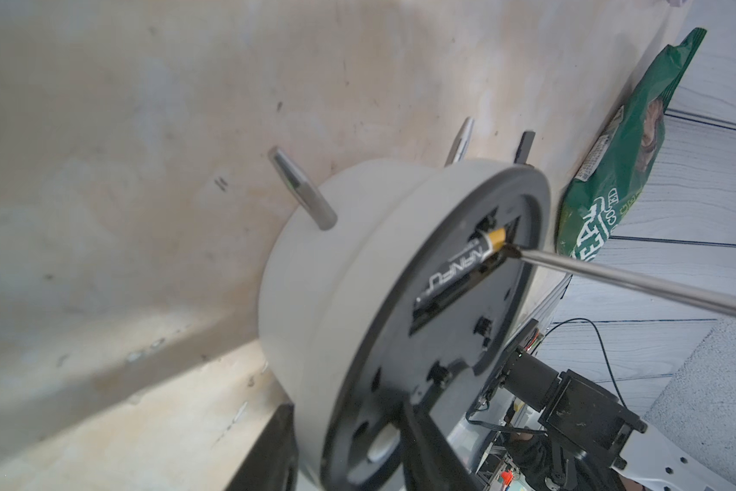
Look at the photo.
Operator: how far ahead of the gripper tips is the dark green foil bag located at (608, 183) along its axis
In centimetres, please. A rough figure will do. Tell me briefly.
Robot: Around 24 centimeters forward.
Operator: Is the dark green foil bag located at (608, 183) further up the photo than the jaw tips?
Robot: Yes.
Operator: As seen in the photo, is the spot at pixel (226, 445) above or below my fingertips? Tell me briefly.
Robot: The spot at pixel (226, 445) appears below the fingertips in the photo.
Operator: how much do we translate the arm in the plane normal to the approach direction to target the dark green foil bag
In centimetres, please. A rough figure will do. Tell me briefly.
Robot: Shift 28 centimeters to the right and 1 centimeter up.
